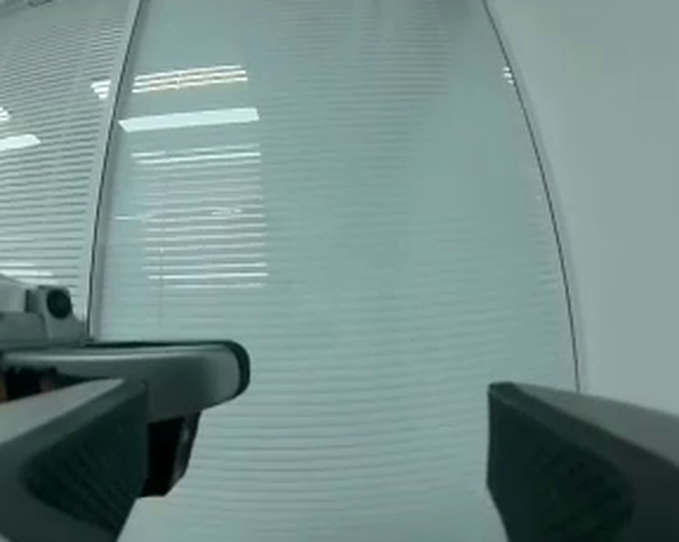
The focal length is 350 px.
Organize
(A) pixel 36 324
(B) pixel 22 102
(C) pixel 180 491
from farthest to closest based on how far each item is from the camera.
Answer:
1. (B) pixel 22 102
2. (C) pixel 180 491
3. (A) pixel 36 324

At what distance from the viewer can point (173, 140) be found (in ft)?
2.51

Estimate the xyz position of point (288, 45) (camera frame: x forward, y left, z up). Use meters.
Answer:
(0.829, 0.128, 0.602)

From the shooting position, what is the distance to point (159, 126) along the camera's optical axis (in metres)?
0.77

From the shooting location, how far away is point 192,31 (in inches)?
32.22

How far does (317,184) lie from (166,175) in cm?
35.9

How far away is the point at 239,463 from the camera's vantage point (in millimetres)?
670

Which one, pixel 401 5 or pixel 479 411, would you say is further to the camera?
pixel 401 5

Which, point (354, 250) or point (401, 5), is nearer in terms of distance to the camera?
point (354, 250)

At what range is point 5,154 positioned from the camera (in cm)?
73.3

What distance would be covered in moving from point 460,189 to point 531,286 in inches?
10.82

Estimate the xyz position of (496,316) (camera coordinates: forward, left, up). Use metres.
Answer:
(0.766, -0.342, -0.106)

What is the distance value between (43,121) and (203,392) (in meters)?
1.09

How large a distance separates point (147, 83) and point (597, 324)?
1.28 m

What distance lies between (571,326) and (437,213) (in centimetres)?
41.6

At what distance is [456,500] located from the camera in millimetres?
695

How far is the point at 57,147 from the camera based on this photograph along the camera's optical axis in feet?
2.44

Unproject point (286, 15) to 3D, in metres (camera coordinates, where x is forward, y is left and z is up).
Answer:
(0.847, 0.140, 0.726)

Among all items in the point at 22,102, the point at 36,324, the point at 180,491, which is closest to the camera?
the point at 36,324

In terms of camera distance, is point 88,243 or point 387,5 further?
point 387,5

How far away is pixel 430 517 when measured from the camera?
0.68 m

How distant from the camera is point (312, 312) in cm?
73.3

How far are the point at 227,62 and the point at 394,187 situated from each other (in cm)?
55.5
